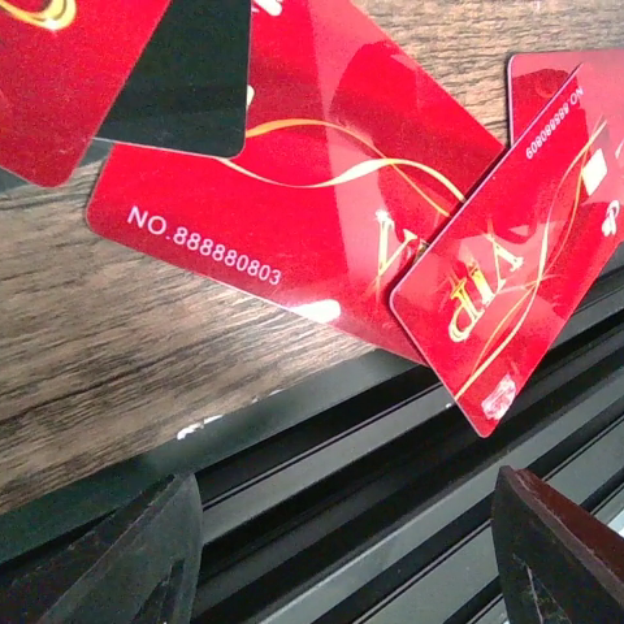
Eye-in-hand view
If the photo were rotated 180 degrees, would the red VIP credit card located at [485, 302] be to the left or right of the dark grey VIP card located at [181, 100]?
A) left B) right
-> A
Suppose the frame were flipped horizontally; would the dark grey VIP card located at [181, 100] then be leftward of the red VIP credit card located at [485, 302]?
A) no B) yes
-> A
